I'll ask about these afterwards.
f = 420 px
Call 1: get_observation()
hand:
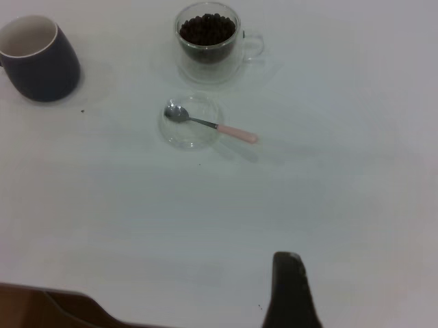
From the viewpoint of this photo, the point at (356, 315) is 17 inches away.
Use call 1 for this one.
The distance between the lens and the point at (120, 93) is 23 inches.
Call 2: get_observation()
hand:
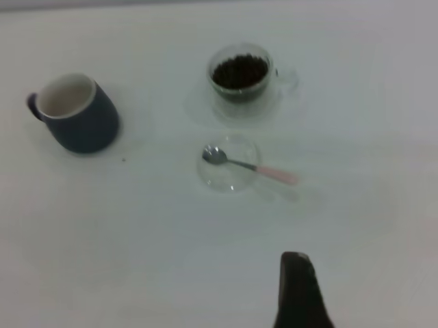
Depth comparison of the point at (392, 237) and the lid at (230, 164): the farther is the lid at (230, 164).
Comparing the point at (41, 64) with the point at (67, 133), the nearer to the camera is the point at (67, 133).
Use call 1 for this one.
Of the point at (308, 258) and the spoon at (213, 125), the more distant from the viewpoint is the spoon at (213, 125).
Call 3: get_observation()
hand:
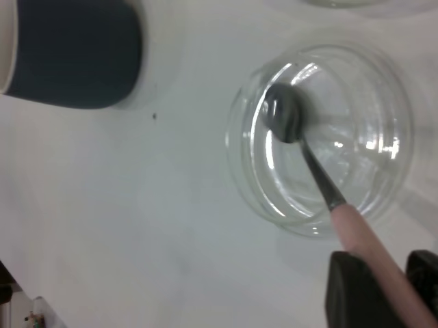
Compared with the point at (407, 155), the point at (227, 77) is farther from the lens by 3 inches.
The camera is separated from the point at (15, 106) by 24 inches.
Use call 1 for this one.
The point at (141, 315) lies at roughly 17 inches from the camera.
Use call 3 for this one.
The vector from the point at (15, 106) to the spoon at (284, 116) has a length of 20 inches.
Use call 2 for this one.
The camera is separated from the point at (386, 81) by 23 inches.
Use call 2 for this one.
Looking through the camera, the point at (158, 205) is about 21 inches away.
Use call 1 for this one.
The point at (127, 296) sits 18 inches from the camera.
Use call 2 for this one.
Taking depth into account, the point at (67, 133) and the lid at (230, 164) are 9 inches apart.
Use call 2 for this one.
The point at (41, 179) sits 23 inches from the camera.
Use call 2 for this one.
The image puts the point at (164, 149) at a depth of 23 inches.
